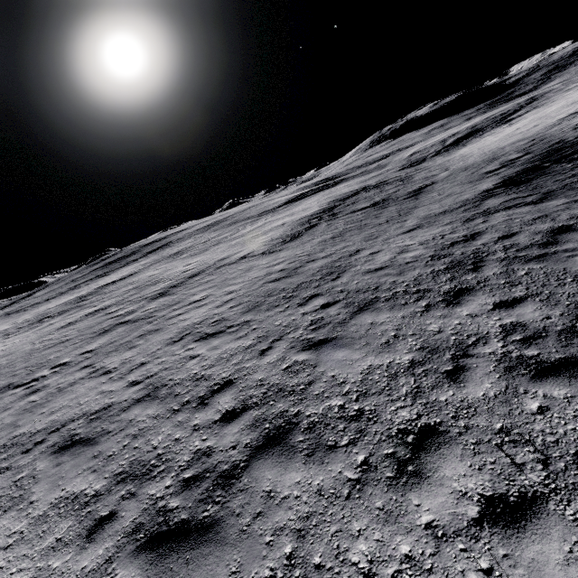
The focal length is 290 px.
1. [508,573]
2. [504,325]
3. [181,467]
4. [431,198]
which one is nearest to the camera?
[508,573]

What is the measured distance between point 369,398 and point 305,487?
1.66 metres

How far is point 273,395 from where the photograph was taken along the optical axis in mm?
5555

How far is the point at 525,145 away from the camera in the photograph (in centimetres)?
1761

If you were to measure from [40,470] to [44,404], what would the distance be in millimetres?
3736

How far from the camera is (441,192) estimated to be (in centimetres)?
1645

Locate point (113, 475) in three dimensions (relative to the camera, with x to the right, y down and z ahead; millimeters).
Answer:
(-3077, 3267, 5062)

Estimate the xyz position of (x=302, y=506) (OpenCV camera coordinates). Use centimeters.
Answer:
(16, 267, 355)

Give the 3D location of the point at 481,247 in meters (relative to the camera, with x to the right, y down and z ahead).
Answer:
(5.71, -1.22, 8.55)

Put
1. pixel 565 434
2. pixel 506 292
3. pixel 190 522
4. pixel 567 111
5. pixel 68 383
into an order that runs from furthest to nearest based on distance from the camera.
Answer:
pixel 567 111
pixel 68 383
pixel 506 292
pixel 190 522
pixel 565 434

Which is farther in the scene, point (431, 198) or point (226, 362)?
point (431, 198)

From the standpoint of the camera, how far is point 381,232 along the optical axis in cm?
1367

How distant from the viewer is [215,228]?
49.1 metres

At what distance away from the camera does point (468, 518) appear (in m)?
2.91

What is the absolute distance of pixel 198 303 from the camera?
13.0 m

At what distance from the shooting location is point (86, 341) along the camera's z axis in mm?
13961

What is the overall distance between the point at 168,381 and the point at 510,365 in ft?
23.8

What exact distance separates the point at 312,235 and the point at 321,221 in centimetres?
330

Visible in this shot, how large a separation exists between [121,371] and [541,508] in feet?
32.5

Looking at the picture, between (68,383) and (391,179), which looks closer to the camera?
(68,383)

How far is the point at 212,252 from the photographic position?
27.0 metres

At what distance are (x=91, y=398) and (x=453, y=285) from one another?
1007 centimetres

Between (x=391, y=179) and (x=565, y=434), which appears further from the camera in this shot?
(x=391, y=179)
